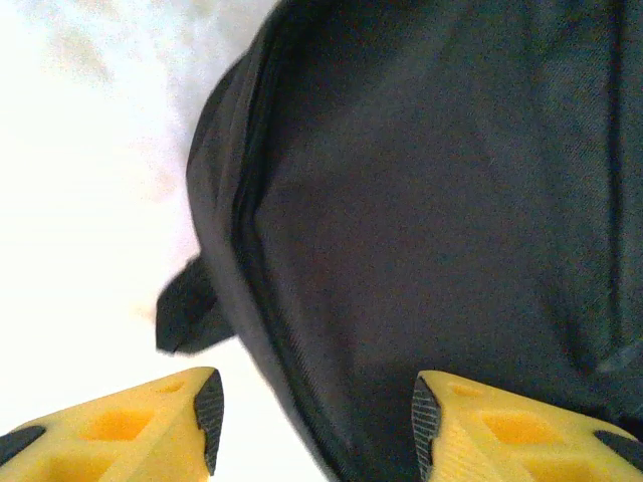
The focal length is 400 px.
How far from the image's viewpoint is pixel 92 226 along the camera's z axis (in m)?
0.196

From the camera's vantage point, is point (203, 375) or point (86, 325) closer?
point (203, 375)

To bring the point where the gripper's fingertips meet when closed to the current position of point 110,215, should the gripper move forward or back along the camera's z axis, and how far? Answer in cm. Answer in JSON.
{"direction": "forward", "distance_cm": 10.5}

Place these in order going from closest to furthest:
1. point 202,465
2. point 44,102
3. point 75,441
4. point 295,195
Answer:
1. point 75,441
2. point 202,465
3. point 295,195
4. point 44,102

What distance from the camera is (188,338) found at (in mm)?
212

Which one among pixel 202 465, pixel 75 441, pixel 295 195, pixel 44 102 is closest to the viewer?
pixel 75 441

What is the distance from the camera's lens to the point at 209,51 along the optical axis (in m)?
0.213

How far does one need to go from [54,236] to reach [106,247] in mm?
23

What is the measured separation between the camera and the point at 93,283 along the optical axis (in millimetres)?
198

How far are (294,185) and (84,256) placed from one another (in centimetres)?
12.5

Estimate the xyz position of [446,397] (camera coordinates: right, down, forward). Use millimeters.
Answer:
(25, 30, 76)

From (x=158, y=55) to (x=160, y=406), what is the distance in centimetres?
19.0

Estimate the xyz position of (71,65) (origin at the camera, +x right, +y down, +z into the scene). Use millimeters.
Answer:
(-116, -86, 187)

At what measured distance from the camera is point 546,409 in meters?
0.071

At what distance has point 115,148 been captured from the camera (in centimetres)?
19.8

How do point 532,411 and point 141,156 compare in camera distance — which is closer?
point 532,411

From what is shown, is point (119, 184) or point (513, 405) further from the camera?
point (119, 184)

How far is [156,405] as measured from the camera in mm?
72

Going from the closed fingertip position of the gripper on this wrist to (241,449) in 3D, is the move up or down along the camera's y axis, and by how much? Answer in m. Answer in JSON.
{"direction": "down", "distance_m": 0.090}

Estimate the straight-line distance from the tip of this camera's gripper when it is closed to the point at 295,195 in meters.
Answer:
0.068

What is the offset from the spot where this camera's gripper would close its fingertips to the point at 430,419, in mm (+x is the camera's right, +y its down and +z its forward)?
(23, 2, -12)

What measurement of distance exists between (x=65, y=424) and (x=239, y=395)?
18.0 cm

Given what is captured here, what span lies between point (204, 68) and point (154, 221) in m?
0.087

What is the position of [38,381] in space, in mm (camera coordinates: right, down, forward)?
(-135, 67, 191)

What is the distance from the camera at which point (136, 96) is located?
199 mm

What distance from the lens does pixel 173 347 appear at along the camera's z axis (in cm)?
20.6

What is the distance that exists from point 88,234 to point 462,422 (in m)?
0.192
